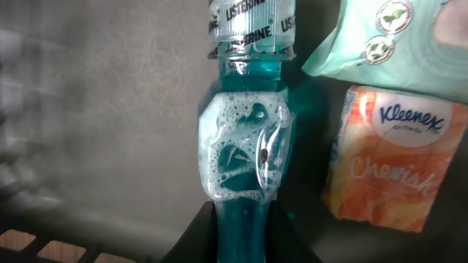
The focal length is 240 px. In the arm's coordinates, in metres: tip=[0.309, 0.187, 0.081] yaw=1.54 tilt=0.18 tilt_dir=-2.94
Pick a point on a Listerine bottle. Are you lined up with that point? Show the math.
Listerine bottle: pixel (245, 109)
Going straight down, the gripper lands at: (233, 215)
Offset right in the image ≈ 0.005 m
Offset up in the image ≈ 0.045 m
Image right, in the arm's axes = (cos(yaw), sin(yaw)) = (cos(1.54), sin(1.54)) = (0.031, 1.000)
Image up, in the arm's axes = (-sin(yaw), cos(yaw)) = (-1.000, 0.031)
Move = offset right · image right + offset up · image up = 0.005 · (0.031, 1.000) + 0.045 · (-1.000, 0.031) = (-0.045, 0.006) m
Target = tip + move = (0.309, 0.187) + (-0.045, 0.006) = (0.264, 0.193) m
Distance to move = √((-0.045)² + 0.006²) = 0.045 m
Lined up (within 0.02 m)? 0.045 ≥ 0.02, so no
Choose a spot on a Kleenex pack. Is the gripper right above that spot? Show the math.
Kleenex pack: pixel (395, 168)
Going straight down, the gripper lands at: (233, 215)
Offset right in the image ≈ 0.083 m
Offset up in the image ≈ 0.008 m
Image right, in the arm's axes = (cos(yaw), sin(yaw)) = (cos(1.54), sin(1.54)) = (0.031, 1.000)
Image up, in the arm's axes = (-sin(yaw), cos(yaw)) = (-1.000, 0.031)
Move = offset right · image right + offset up · image up = 0.083 · (0.031, 1.000) + 0.008 · (-1.000, 0.031) = (-0.005, 0.083) m
Target = tip + move = (0.309, 0.187) + (-0.005, 0.083) = (0.304, 0.270) m
Distance to move = √((-0.005)² + 0.083²) = 0.083 m
Lined up (within 0.02 m)? 0.083 ≥ 0.02, so no
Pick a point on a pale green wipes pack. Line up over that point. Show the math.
Pale green wipes pack: pixel (387, 36)
Going straight down, the gripper lands at: (233, 215)
Offset right in the image ≈ 0.072 m
Offset up in the image ≈ 0.072 m
Image right, in the arm's axes = (cos(yaw), sin(yaw)) = (cos(1.54), sin(1.54)) = (0.031, 1.000)
Image up, in the arm's axes = (-sin(yaw), cos(yaw)) = (-1.000, 0.031)
Move = offset right · image right + offset up · image up = 0.072 · (0.031, 1.000) + 0.072 · (-1.000, 0.031) = (-0.070, 0.074) m
Target = tip + move = (0.309, 0.187) + (-0.070, 0.074) = (0.239, 0.261) m
Distance to move = √((-0.070)² + 0.074²) = 0.102 m
Already lined up (within 0.02 m)? 0.102 ≥ 0.02, so no
